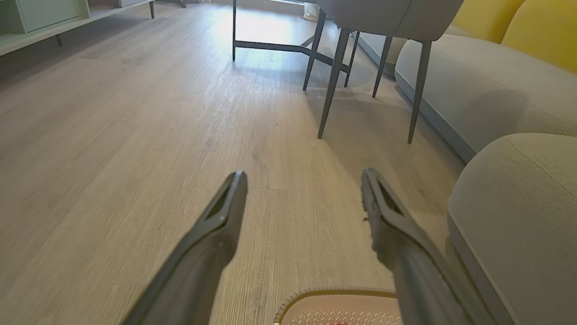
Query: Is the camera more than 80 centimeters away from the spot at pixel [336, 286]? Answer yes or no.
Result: No
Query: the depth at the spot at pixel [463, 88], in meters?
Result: I'd say 1.048 meters.
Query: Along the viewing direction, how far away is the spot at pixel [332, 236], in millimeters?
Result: About 748 millimeters from the camera.
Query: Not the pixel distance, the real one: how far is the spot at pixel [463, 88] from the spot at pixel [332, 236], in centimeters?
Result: Roughly 79.9 centimeters in a straight line.
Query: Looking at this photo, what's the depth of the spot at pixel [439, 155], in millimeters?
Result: It's 1117 millimeters away.
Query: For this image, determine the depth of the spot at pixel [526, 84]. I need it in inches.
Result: Estimated at 33.2 inches.
